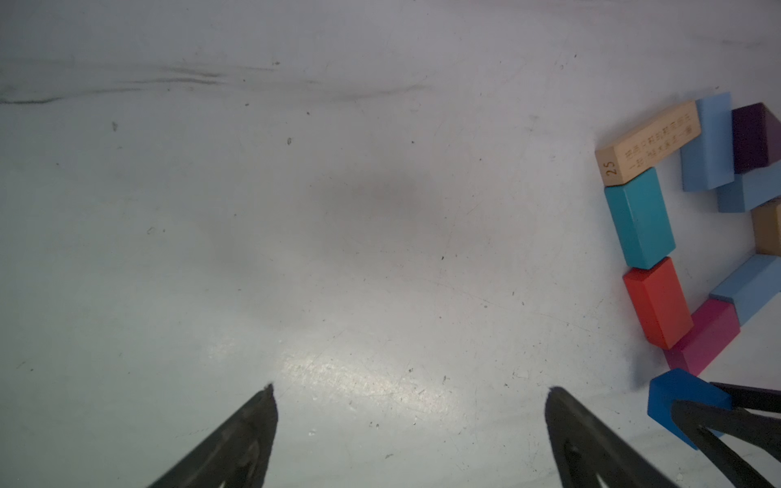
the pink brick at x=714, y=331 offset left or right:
right by 0.243 m
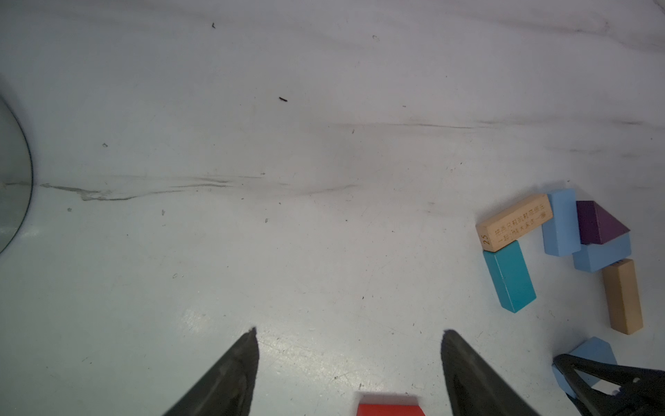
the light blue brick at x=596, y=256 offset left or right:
right by 0.266 m
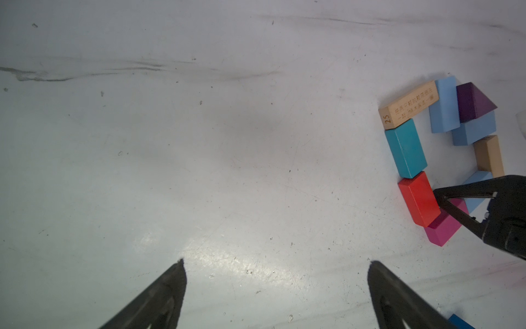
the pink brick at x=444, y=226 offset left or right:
right by 0.222 m
